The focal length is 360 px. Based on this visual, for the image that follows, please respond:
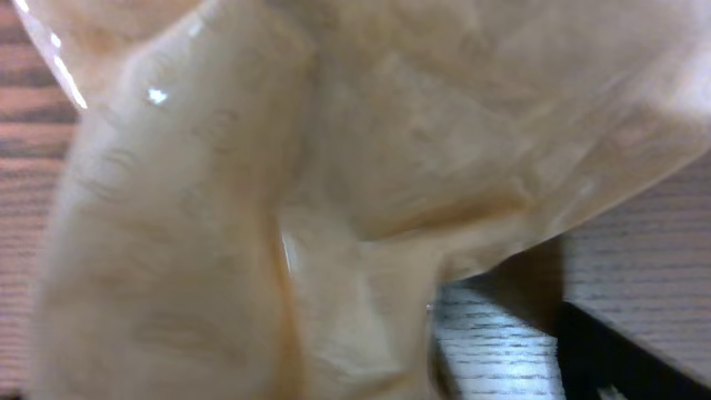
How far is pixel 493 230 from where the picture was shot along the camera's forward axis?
0.09 metres

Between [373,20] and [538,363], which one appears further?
[538,363]

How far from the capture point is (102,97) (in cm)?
9.0

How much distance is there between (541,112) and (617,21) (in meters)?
0.02

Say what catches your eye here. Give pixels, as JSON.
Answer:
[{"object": "packet", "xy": [333, 167]}]

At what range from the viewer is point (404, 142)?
8.5 centimetres

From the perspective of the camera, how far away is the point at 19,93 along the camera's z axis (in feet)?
0.31

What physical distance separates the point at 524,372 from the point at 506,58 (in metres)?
0.09

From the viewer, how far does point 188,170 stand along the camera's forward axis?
0.09m

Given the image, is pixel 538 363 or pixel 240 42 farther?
pixel 538 363

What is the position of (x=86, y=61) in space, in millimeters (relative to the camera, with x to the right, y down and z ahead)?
(-69, -35, 90)

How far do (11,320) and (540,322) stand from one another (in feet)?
0.55

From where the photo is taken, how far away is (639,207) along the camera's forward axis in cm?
8.9

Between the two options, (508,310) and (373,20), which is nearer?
(373,20)

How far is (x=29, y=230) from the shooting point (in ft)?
0.35

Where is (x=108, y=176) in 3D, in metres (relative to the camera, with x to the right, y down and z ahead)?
(-0.064, -0.006, 0.091)

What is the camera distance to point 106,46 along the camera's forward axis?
89 mm
